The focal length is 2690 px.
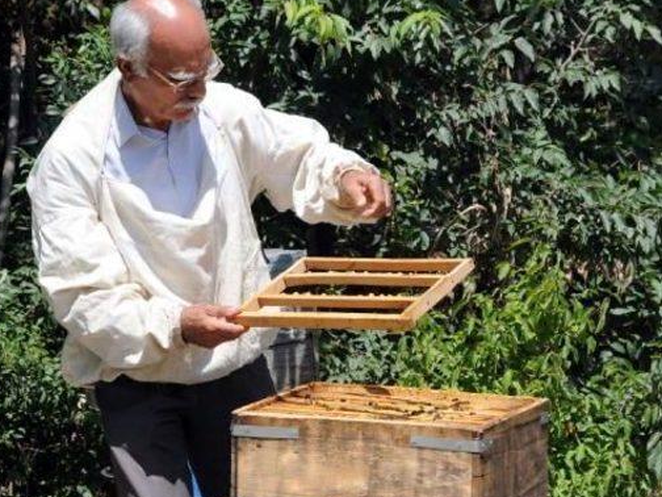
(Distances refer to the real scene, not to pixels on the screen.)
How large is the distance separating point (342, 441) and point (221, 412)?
0.68 metres

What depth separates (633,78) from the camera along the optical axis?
10352 millimetres

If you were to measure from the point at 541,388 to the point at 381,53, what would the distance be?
1456 mm

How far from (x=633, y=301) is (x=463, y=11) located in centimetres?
127

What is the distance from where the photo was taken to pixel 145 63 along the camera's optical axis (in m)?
6.03

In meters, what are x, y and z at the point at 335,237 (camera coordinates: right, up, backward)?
(0.02, 0.04, -9.93)

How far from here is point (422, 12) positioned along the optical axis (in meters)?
9.13

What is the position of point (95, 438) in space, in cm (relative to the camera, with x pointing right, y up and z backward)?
(-84, -68, -961)

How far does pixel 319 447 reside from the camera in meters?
5.75

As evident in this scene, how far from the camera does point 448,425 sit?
18.4ft

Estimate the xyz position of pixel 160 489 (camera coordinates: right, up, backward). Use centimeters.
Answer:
(-39, -55, -613)

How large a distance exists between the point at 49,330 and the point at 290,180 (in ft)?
10.6

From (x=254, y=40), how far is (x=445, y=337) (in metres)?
1.30

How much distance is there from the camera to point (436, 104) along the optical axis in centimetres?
990

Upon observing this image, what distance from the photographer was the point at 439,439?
558 cm

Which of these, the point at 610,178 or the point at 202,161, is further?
the point at 610,178

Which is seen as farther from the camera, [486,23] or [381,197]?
[486,23]

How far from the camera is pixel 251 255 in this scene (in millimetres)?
6375

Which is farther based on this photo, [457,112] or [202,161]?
[457,112]

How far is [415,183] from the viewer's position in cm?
978

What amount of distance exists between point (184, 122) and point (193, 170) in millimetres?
115
